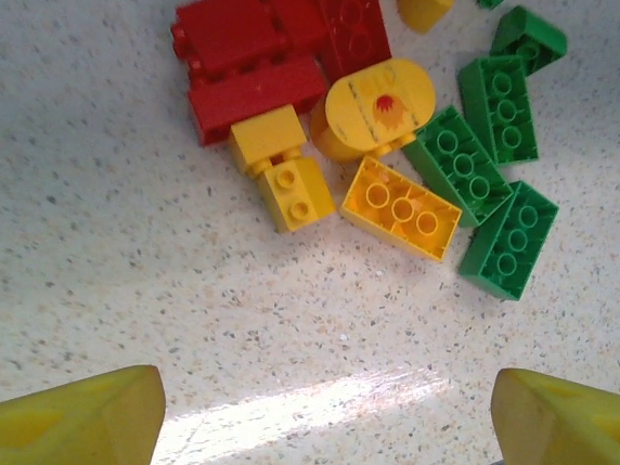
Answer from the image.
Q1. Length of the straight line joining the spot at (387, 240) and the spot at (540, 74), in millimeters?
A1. 164 mm.

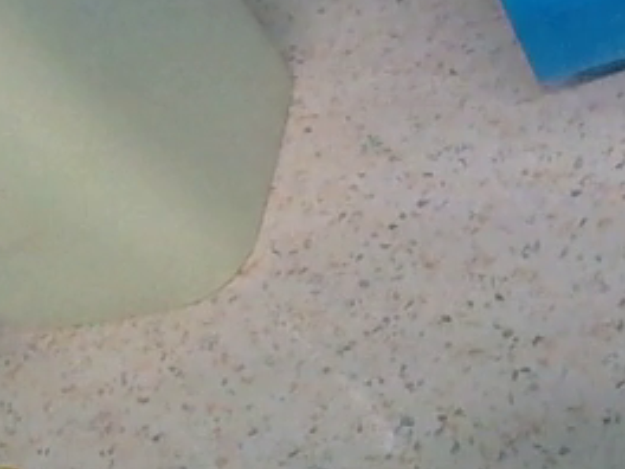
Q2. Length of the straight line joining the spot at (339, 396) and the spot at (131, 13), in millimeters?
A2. 133 mm.

